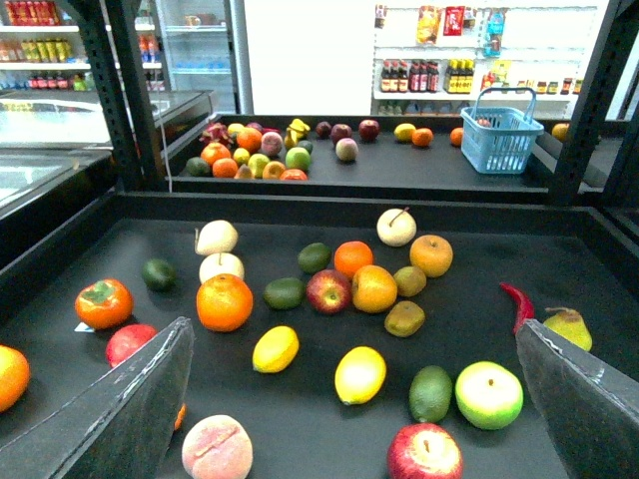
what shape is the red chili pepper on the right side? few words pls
long, thin and curved

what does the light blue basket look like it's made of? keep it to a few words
plastic

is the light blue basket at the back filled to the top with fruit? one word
No

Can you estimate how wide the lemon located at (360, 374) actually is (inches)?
3.3in

